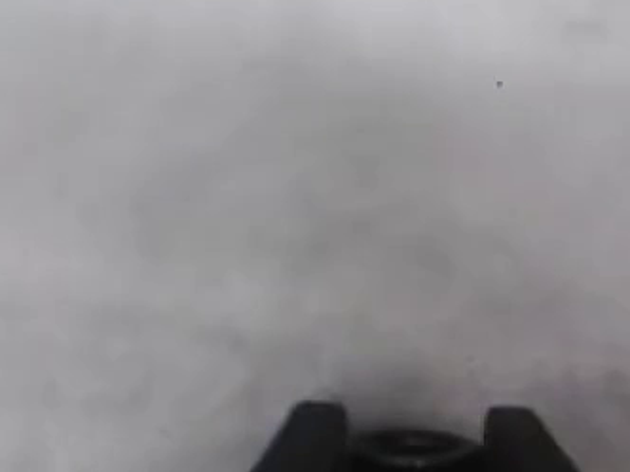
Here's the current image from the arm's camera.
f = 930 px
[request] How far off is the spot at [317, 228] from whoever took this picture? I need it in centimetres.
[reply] Approximately 12.7 cm.
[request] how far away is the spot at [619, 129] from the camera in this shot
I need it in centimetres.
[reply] Approximately 13.5 cm.
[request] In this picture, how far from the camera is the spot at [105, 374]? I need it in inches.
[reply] Approximately 4.8 in.
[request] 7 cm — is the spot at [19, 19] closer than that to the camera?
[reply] No.
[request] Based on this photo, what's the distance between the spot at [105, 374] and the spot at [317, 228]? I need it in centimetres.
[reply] Approximately 3.3 cm.
